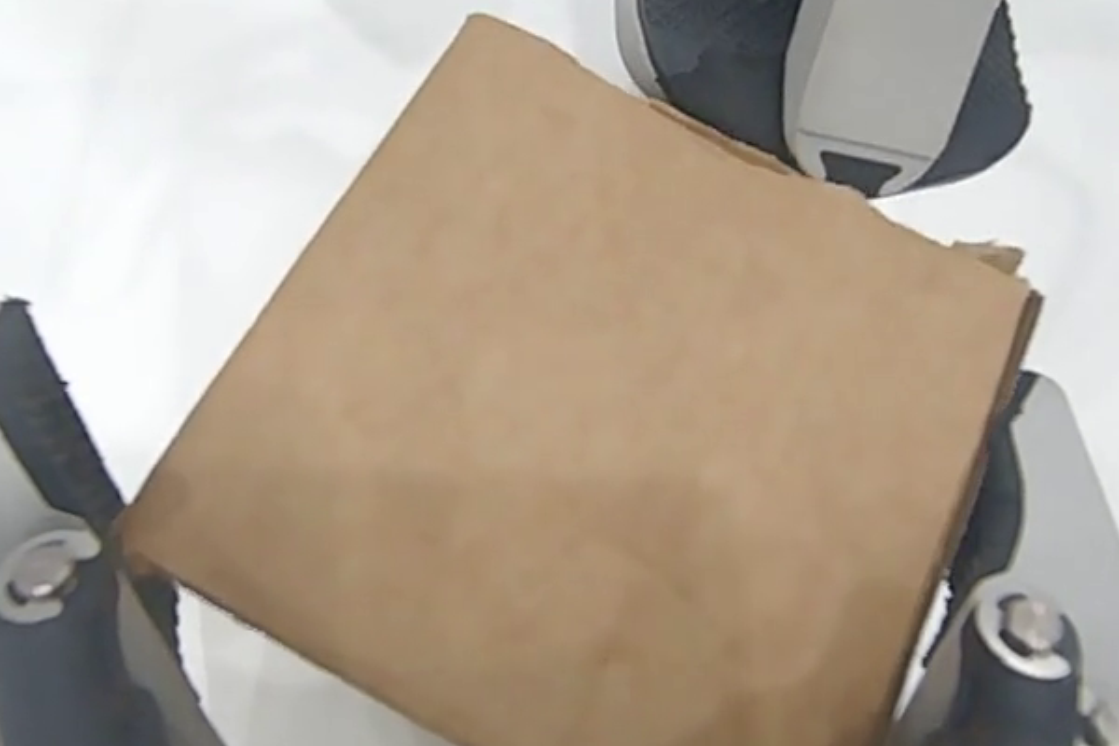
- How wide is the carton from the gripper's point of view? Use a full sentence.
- Measured across, the carton comes to 0.083 meters.
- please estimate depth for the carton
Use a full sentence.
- The z-distance from the camera to the carton is 0.101 meters.
